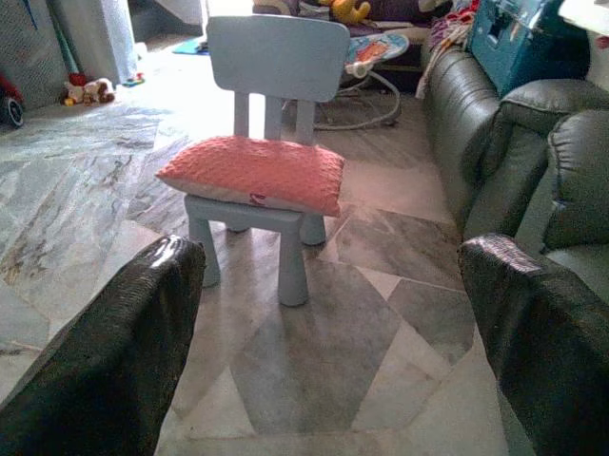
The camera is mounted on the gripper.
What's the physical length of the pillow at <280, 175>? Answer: around 0.402 meters
